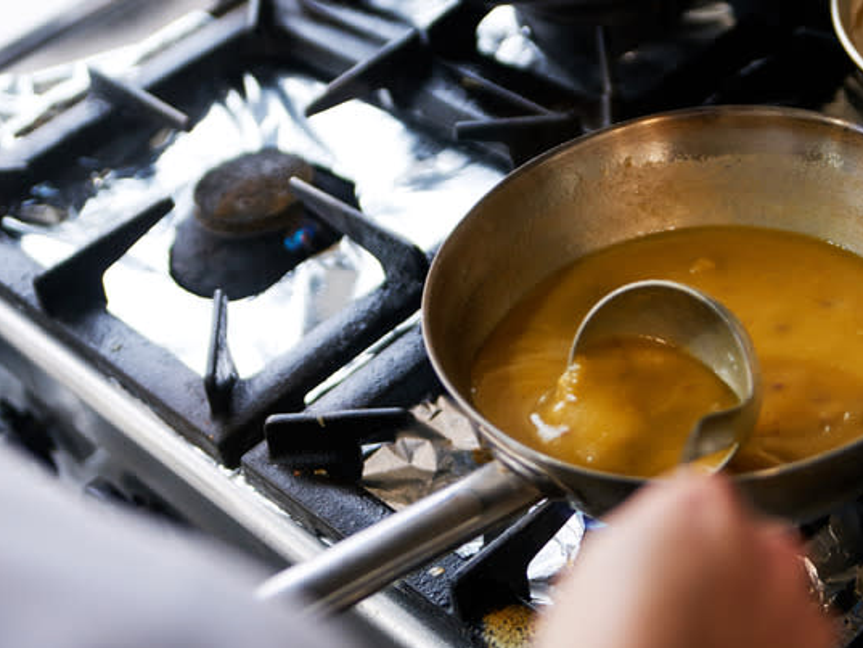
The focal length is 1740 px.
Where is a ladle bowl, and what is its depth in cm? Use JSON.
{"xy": [698, 341], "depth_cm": 73.8}
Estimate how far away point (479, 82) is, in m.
0.985
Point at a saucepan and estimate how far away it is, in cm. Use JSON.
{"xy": [640, 203], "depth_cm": 82.1}
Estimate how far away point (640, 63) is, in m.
1.016
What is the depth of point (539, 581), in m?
0.766
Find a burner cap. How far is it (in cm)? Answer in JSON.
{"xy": [251, 193], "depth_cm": 98.0}
